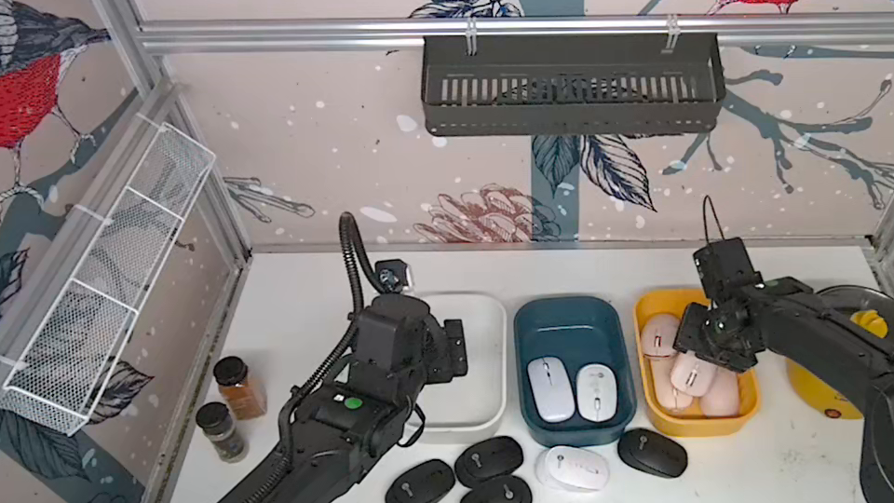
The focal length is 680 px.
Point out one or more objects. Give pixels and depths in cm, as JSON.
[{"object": "brown spice jar", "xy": [240, 395], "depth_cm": 96.4}, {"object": "white mouse top", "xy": [560, 467], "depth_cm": 92.6}, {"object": "white storage box", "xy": [469, 403], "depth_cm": 100.3}, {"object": "black mouse near boxes", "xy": [643, 450], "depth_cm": 94.2}, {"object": "black mouse", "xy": [492, 501], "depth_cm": 89.8}, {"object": "black hanging wire basket", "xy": [649, 92], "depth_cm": 107.2}]
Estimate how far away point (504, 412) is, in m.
0.942
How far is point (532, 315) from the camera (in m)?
1.061
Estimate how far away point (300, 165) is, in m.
1.163
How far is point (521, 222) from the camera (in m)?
1.249
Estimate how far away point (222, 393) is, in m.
0.955
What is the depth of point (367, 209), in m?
1.226
